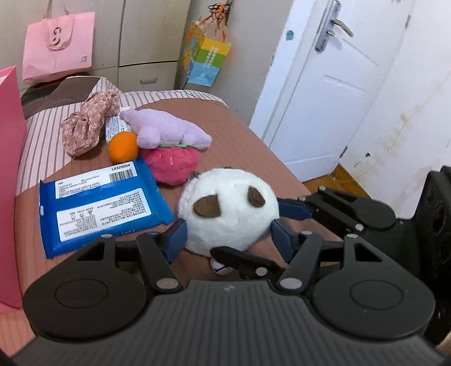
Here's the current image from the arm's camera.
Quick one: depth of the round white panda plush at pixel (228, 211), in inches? I'd say 5.4 inches.
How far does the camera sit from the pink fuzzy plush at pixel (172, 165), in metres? About 0.204 metres from the camera.
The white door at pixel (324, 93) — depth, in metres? I'd estimate 0.791 metres.
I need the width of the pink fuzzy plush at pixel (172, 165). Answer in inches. About 2.2 inches across.
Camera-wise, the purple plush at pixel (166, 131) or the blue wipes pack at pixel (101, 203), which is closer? The nearer one is the blue wipes pack.
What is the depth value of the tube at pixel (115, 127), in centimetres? It's about 24.0 centimetres away.
